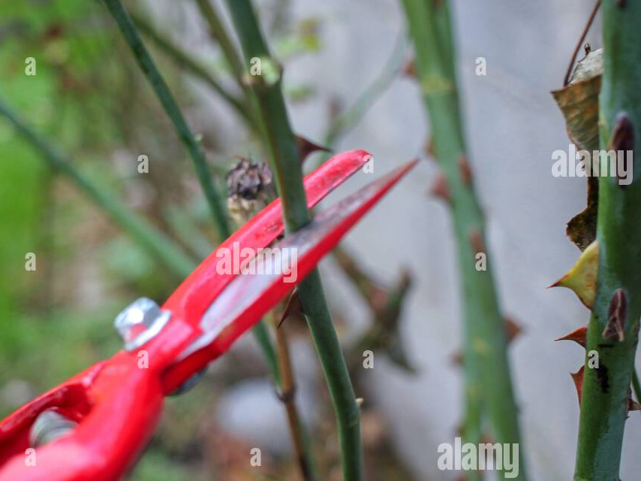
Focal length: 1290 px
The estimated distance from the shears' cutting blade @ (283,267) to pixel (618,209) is 6.9 cm.
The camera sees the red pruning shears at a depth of 27.5 cm.
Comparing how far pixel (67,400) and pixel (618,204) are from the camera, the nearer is pixel (618,204).
